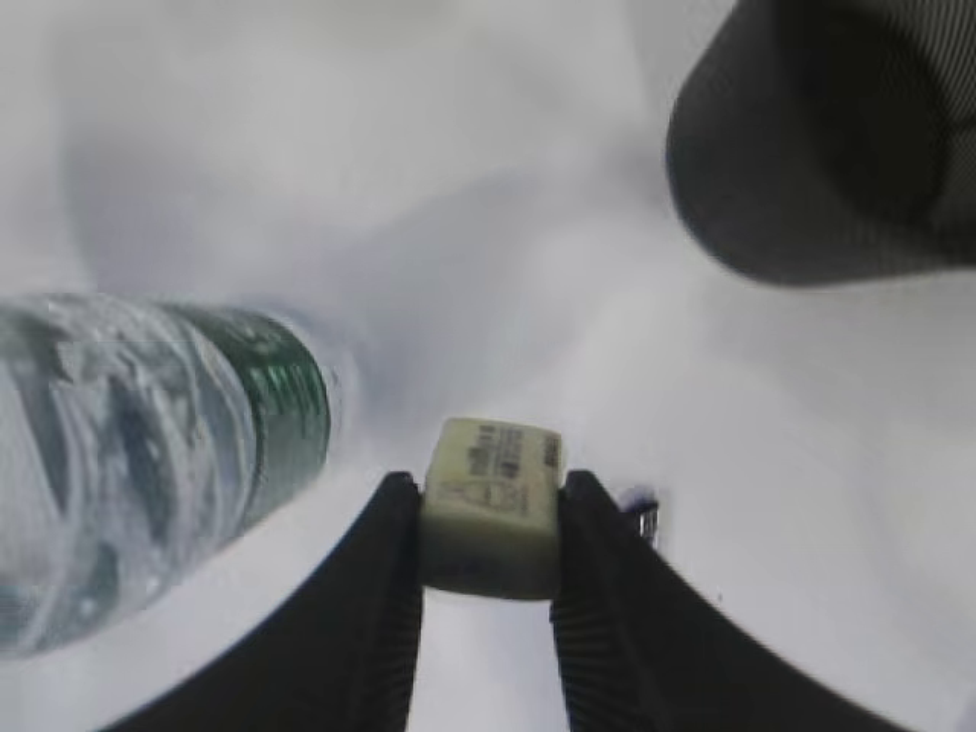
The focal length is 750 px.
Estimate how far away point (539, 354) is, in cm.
23.0
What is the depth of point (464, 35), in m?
0.225
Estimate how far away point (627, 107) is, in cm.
22.3
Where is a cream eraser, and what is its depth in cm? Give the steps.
Location: (493, 502)
Endpoints: (422, 506), (557, 512)
Size in the image = √((557 - 422)² + (512 - 506)²) = 135 px
Physical size ≈ 1.9 cm
Depth = focal length × physical size / size in the image = 750 × 1.9 / 135 = 10.6 cm
